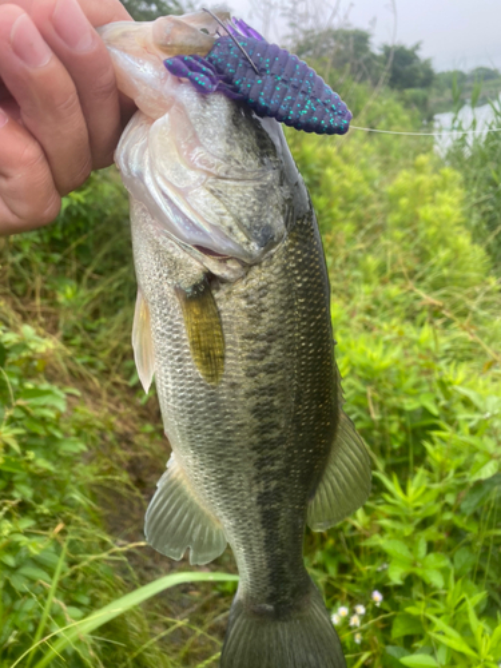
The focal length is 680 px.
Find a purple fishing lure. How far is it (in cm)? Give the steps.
Pixel: (265, 82)
Edges: (170, 58), (350, 118)
Size in pixels = √((350 - 170)² + (118 - 58)²) = 190 px
Actual size ≈ 7.2 cm
Depth = focal length × actual size / size in pixels = 680 × 7.2 / 190 = 25.8 cm
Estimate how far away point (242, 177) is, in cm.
28.9
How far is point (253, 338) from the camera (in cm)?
29.9
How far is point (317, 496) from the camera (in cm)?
35.6
